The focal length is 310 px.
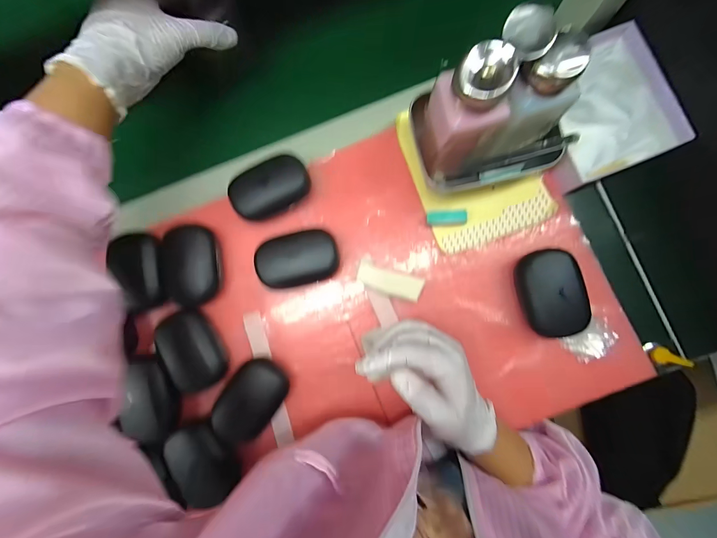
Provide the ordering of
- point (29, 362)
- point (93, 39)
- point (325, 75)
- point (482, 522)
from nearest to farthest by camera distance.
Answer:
point (29, 362)
point (482, 522)
point (93, 39)
point (325, 75)

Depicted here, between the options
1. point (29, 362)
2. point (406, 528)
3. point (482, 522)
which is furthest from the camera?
point (482, 522)

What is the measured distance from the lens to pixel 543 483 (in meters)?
0.263

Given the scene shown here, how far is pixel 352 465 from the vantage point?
0.241 meters

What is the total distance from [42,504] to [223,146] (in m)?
0.412

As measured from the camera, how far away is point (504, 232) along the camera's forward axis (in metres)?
0.317

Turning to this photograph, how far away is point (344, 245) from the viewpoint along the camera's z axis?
0.335 m

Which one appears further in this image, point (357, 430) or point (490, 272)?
point (490, 272)

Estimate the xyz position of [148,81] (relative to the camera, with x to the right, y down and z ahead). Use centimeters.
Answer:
(-19.1, -17.1, 27.9)

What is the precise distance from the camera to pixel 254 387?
30.7 centimetres

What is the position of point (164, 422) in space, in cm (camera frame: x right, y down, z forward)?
(-19.6, 15.5, 30.9)

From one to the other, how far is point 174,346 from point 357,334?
0.187 meters

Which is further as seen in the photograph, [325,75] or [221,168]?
[325,75]

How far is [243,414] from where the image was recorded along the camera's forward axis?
30.7 cm

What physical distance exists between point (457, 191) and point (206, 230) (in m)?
0.265

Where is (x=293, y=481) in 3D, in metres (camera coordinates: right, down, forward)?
(-0.040, 0.130, 0.188)

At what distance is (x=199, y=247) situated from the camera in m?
0.320

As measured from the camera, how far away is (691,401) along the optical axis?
0.421m

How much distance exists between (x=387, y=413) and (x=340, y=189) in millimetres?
247

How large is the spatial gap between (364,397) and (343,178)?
23.9 cm

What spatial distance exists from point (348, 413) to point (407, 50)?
0.512 metres

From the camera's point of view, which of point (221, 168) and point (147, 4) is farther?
point (221, 168)

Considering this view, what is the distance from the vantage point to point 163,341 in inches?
12.24
